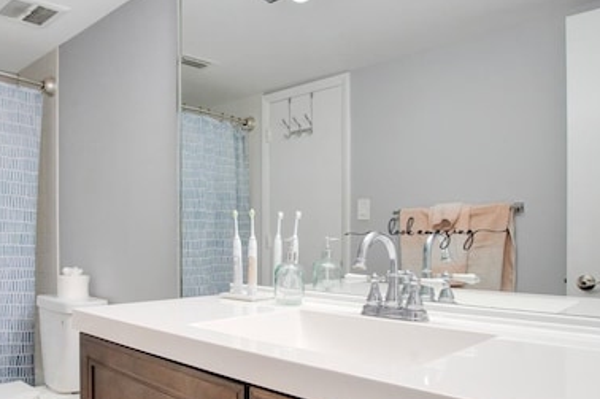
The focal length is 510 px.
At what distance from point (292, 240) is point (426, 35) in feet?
2.21

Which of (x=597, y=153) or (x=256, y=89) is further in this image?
(x=256, y=89)

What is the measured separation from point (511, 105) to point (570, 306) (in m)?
0.45

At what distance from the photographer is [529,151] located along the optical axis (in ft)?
3.88

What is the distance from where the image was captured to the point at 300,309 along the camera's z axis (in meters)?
1.32

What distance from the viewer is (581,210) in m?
1.12

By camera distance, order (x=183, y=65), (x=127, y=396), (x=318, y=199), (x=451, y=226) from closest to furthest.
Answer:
(x=127, y=396) → (x=451, y=226) → (x=318, y=199) → (x=183, y=65)

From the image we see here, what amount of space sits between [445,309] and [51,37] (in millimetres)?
2283

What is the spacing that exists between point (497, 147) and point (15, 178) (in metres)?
2.22

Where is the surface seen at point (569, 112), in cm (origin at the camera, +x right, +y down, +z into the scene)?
(55, -18, 114)

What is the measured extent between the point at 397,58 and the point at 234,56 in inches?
24.2

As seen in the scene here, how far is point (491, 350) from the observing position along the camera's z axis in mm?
897

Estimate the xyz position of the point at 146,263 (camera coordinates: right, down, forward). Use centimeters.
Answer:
(-63, 26, 201)

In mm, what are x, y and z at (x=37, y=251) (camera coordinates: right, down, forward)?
(-1498, 297, 2704)

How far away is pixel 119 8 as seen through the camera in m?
2.21

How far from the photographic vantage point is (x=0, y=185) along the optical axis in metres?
2.35

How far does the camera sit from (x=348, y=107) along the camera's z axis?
1.49m

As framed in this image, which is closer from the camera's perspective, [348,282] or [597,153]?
[597,153]

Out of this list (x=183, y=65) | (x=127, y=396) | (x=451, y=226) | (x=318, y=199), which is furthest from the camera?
(x=183, y=65)

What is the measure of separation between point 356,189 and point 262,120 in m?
0.42

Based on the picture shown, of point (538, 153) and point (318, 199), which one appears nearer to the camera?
point (538, 153)

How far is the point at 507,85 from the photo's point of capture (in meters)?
1.22

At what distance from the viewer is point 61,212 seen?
254 cm
